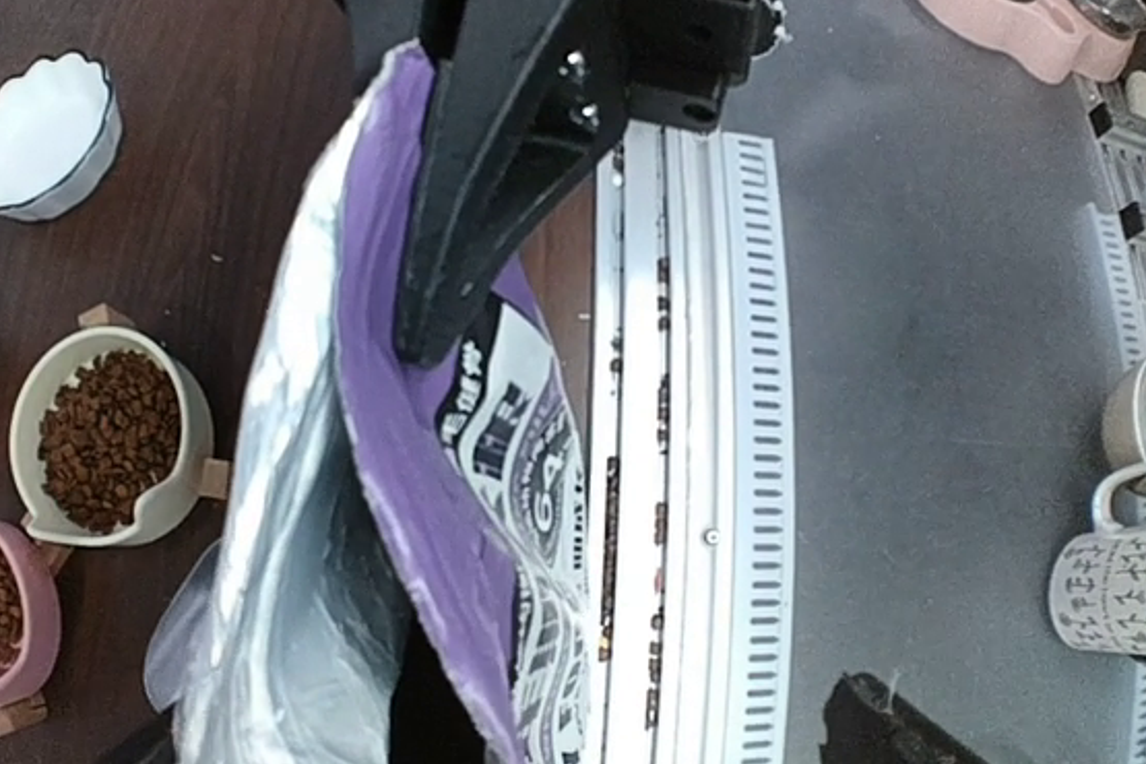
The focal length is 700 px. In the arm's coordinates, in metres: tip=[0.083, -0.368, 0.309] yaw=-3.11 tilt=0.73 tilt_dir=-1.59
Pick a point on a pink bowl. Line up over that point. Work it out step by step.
Pink bowl: pixel (9, 537)
Where the gripper would land: (528, 658)
Error right in the image ~ -0.308 m
Error up in the image ~ 0.018 m
Image right, in the arm's axes = (cos(yaw), sin(yaw)) = (cos(-3.11), sin(-3.11)) = (-1.000, -0.032)
Image up, in the arm's axes = (-sin(yaw), cos(yaw)) = (0.032, -1.000)
Move = error right * image right + error up * image up = -0.308 * (-1.000, -0.032) + 0.018 * (0.032, -1.000) = (0.309, -0.008) m
Goal = tip + move = (0.083, -0.368) + (0.309, -0.008) = (0.392, -0.376) m
Length of the move = sqrt(0.309**2 + (-0.008)**2) = 0.309 m
Lined up already (within 0.02 m)? 0.309 >= 0.02, so no
